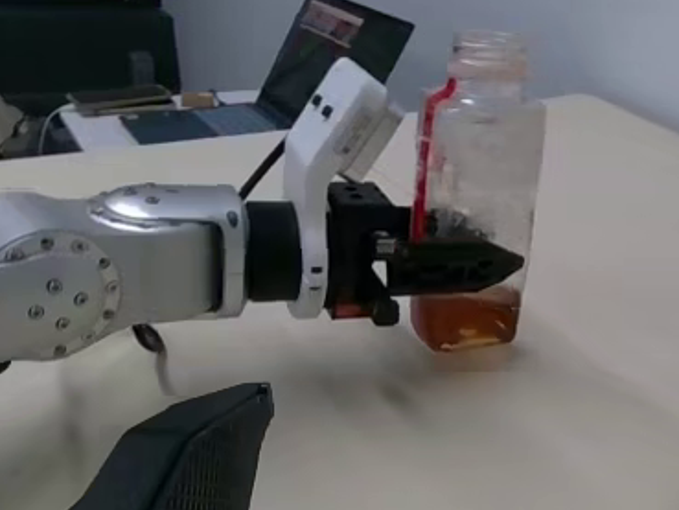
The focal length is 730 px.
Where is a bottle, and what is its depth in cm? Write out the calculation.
Location: (479, 151)
Endpoints: (467, 347), (488, 31)
Apparent size = √((488 − 467)² + (347 − 31)²) = 317 px
True size ≈ 15.6 cm
Depth = focal length × true size ÷ apparent size = 730 × 15.6 ÷ 317 = 35.9 cm
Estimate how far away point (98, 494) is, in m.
0.07
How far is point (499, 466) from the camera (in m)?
0.33
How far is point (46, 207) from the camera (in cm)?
26.9
